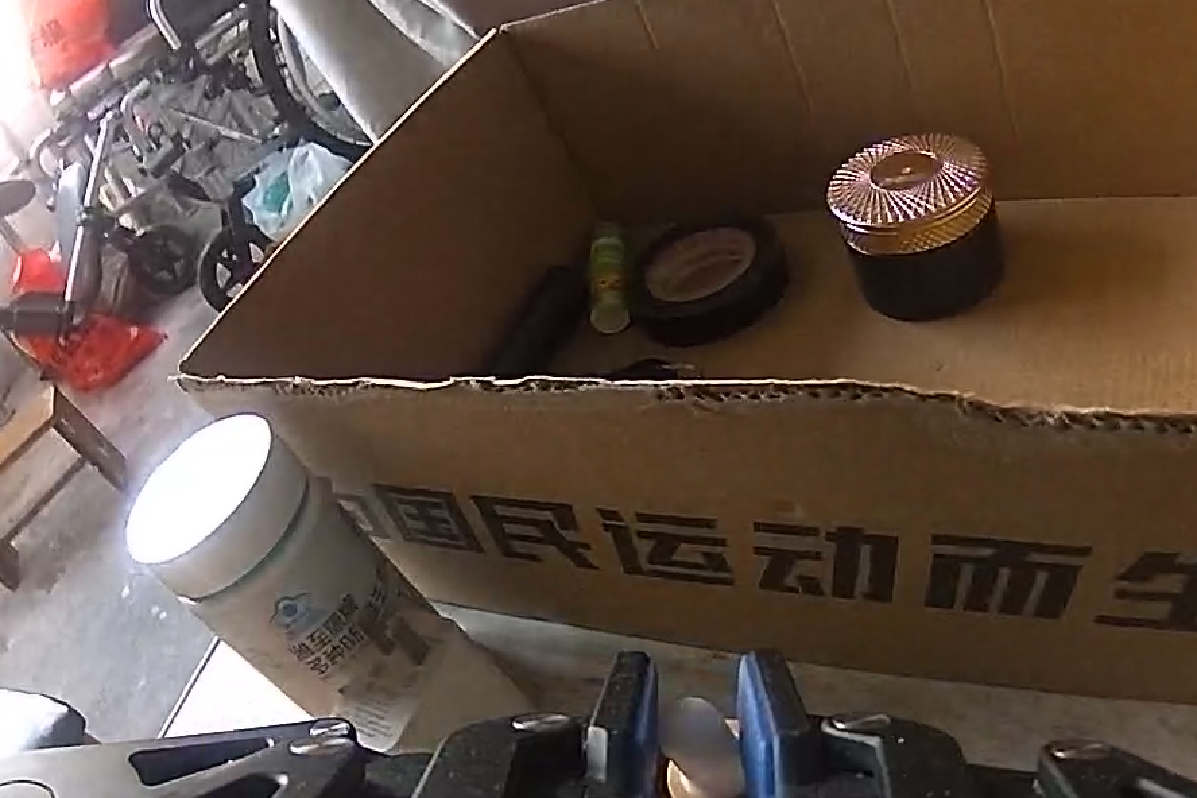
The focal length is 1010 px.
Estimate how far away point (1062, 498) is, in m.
0.18
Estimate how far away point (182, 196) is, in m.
1.78
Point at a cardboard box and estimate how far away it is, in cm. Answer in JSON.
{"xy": [1106, 476], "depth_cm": 16.9}
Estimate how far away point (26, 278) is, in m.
1.70
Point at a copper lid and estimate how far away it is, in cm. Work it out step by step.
Location: (918, 190)
Edges: (834, 215), (990, 172)
Span in the image = sqrt((990 - 834)**2 + (215 - 172)**2) = 162 px
Physical span ~ 5.7 cm
Depth = focal length * physical span / span in the image = 1010 * 5.7 / 162 = 35.5 cm
